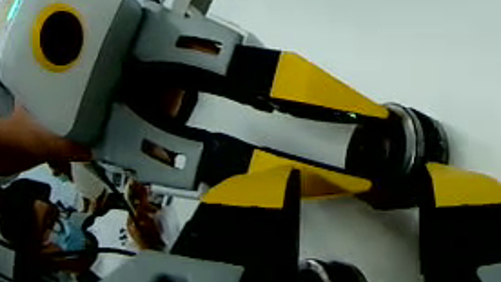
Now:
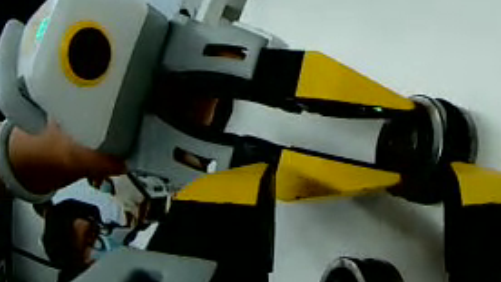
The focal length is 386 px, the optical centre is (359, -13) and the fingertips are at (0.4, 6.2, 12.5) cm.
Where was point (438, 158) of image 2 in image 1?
[410, 166]
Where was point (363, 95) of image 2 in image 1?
[338, 100]
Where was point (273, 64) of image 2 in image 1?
[247, 62]
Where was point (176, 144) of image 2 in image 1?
[145, 136]
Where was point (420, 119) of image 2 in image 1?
[393, 127]
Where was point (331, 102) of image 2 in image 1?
[305, 105]
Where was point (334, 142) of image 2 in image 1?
[305, 144]
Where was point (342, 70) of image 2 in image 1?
[318, 73]
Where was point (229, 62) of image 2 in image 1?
[202, 56]
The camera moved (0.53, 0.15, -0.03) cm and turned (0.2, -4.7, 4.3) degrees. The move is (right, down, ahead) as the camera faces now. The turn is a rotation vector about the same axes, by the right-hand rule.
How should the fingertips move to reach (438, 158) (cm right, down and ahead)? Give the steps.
In image 1: (410, 166)
Lens distortion: large, but it mostly cancels out here
With the camera's turn undone = (410, 166) rotated by (-0.2, 4.7, -4.3) degrees = (456, 165)
Disparity in x = 456 - 438 = 18 px
Pixels from centre = 456 - 359 = 97 px
Depth = (focal length * move right - pixels from centre * move ahead) / disparity = (386 * 0.53 - 97 * (-0.03)) / 18 = (204.58 - (-2.91)) / 18 = 207.49 / 18 = 11.5 cm
Right of the camera ≈ 2.6 cm
Down from the camera ≈ 5.6 cm
From the fingertips = (right, down, depth) - fingertips = (2.6, 5.6, 11.5) - (0.4, 6.2, 12.5) = (2.2, -0.6, -1.0) cm
Would the fingertips close on that exact spot? maybe
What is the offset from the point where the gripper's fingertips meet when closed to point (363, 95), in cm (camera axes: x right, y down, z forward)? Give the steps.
In image 1: (338, 100)
Lens distortion: too large to triangulate
Depth ≈ 14.0 cm
Right of the camera = (x - centre x) * depth / focal length = (363 - 359) * 14.0 / 386 = 0.1 cm
Down from the camera = (y - centre y) * depth / focal length = (95 - (-13)) * 14.0 / 386 = 3.9 cm
From the fingertips = (right, down, depth) - fingertips = (0.1, 3.9, 14.0) - (0.4, 6.2, 12.5) = (-0.3, -2.3, 1.5) cm
Would the fingertips close on that exact spot? no
